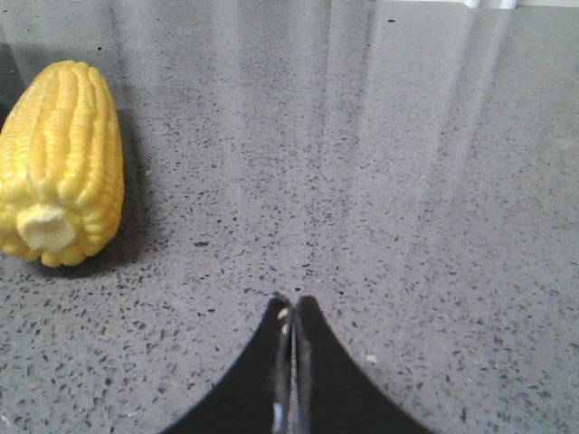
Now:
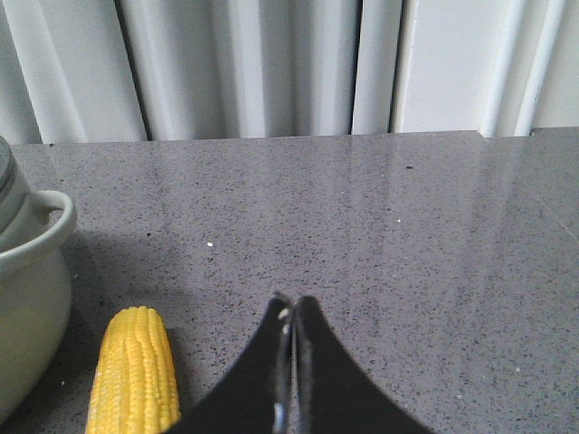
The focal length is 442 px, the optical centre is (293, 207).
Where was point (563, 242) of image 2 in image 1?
[547, 75]
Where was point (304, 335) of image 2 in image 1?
on the gripper
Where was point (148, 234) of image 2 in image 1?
[99, 48]
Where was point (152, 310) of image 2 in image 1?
[94, 69]
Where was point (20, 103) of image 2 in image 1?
out of view
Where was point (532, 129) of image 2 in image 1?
[518, 5]
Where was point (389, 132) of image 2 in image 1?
[371, 2]
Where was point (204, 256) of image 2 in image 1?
[162, 66]
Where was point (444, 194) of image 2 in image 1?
[426, 41]
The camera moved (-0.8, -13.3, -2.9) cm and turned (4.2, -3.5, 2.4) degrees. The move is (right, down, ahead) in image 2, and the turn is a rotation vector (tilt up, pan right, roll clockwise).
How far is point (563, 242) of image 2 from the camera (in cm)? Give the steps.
In image 1: (547, 75)
Lens distortion: small
Corrected for the turn = (547, 75) rotated by (-4.2, 3.5, -2.4) degrees = (573, 94)
Parallax in y = 94 - 242 = -148 px
Pixels from centre = 94 - 207 = -113 px
Depth = (focal length × move down - pixels from centre × move ahead) / parallax = (442 × (-13.3) - (-113) × (-2.9)) / (-148) = (-5878.6 - 327.7) / (-148) = -6206.3 / (-148) = 41.9 cm
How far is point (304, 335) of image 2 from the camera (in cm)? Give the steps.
In image 1: it moves with the camera, so can't triangulate
Depth by eye ≈ 9.0 cm
